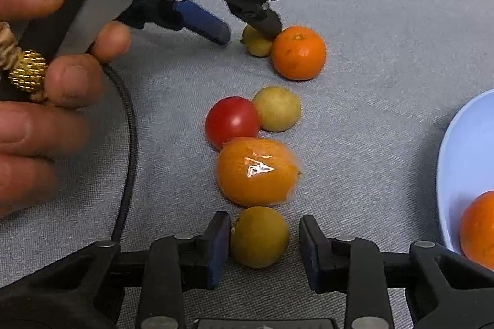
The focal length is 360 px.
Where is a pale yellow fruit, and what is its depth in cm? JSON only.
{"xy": [277, 108], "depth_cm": 20.3}
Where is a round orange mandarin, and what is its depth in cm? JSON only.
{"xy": [299, 52], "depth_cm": 22.8}
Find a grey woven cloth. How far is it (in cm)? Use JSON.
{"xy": [365, 66], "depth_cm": 25.0}
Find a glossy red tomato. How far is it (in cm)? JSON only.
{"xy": [231, 122], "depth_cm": 19.3}
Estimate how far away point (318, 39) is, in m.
0.233
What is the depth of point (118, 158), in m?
0.206
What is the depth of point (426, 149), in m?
0.200
